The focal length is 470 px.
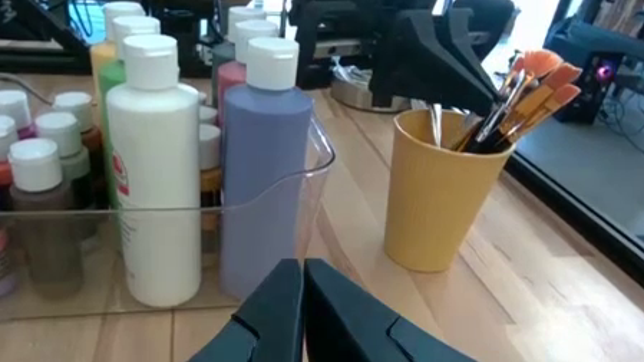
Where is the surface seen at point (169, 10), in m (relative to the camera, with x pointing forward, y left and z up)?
(0.655, 0.219, 0.244)

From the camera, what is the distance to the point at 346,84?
2.195ft

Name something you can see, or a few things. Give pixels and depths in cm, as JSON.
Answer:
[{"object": "matte yellow-orange cup", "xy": [439, 194], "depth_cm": 32.1}, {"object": "tall white bottle", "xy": [155, 177], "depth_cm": 23.9}, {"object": "tall lavender bottle", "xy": [268, 164], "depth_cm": 25.2}]

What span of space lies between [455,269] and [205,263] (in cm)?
19.6

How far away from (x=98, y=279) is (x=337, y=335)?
0.766 feet

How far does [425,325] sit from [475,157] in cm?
11.4

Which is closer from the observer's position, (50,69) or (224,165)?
(224,165)

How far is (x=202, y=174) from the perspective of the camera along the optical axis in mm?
279

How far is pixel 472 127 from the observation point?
1.100ft

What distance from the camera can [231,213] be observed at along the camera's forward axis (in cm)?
25.8

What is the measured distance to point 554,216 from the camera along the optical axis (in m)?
0.470

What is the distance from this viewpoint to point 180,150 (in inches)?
9.39

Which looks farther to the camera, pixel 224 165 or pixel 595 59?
pixel 595 59

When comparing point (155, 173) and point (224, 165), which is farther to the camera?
point (224, 165)

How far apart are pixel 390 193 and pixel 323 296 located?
0.276 metres

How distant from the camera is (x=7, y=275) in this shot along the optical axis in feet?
0.793

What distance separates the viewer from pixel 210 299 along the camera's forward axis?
29.6 cm

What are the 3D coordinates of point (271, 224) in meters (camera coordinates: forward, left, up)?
(0.268, 0.030, -0.025)
